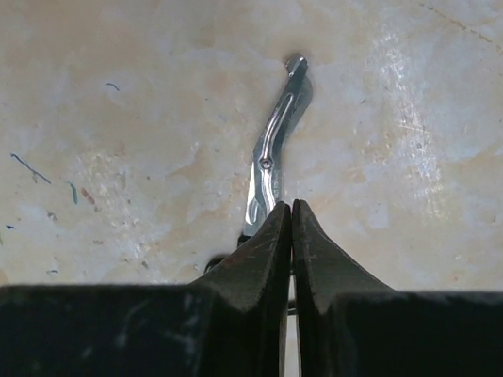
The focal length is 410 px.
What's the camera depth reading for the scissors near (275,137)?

20.8 centimetres

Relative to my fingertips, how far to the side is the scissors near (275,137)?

1.0 centimetres left

